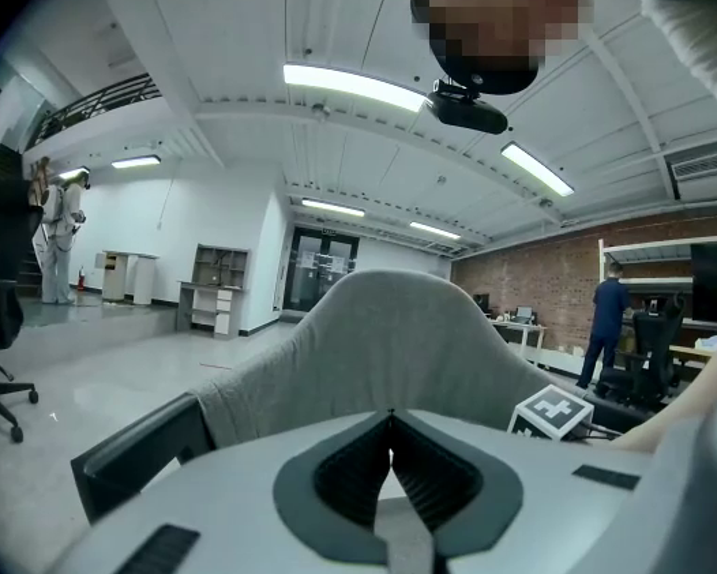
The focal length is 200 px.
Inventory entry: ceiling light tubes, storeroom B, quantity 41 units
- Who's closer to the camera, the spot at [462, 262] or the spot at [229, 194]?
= spot at [229, 194]
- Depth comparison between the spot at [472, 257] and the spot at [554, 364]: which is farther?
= spot at [472, 257]
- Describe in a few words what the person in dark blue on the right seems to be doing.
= Standing near a desk or shelves
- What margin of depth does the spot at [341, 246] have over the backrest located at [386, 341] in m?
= 4.35
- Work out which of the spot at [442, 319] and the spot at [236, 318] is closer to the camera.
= spot at [442, 319]
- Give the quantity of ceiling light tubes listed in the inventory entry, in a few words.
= 41 units
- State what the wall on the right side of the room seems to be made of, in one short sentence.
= The wall seems to be made of brick.
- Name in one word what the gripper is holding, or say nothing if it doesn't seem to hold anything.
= Nothing
